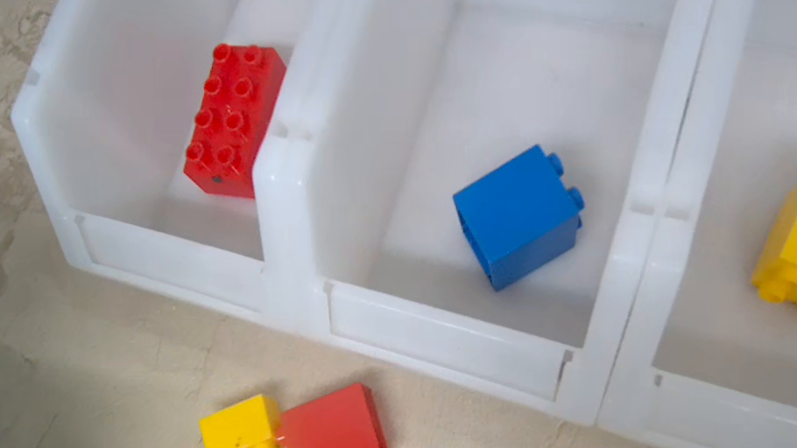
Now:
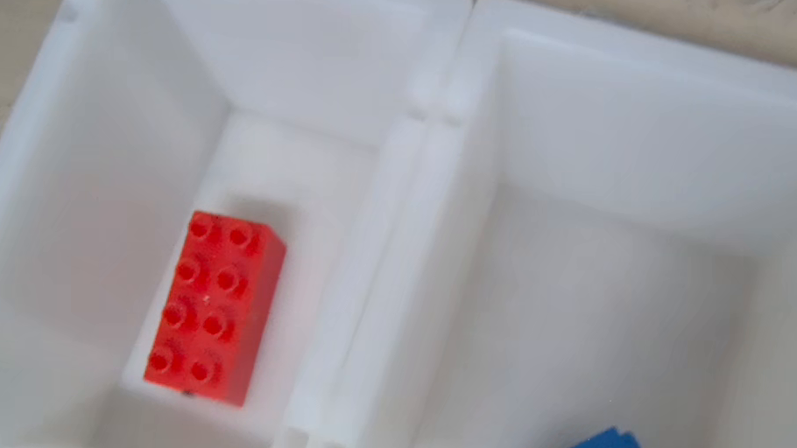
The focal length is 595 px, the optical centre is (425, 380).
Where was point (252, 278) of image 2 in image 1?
[261, 87]
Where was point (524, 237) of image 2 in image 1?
[477, 42]
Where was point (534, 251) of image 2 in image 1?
[486, 51]
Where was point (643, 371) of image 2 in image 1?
[575, 131]
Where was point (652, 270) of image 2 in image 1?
[581, 53]
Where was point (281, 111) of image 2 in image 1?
out of view
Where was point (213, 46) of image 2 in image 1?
out of view
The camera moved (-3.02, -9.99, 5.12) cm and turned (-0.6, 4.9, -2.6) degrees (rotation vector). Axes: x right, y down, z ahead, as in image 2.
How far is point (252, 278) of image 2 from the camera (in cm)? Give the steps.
Same point in image 1: (261, 87)
Lens distortion: small, but non-square pixels can throw off triangulation
Depth by eye ≈ 21.9 cm
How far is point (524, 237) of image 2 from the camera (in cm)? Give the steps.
Same point in image 1: (477, 42)
Lens distortion: small, but non-square pixels can throw off triangulation
Depth by eye ≈ 22.7 cm
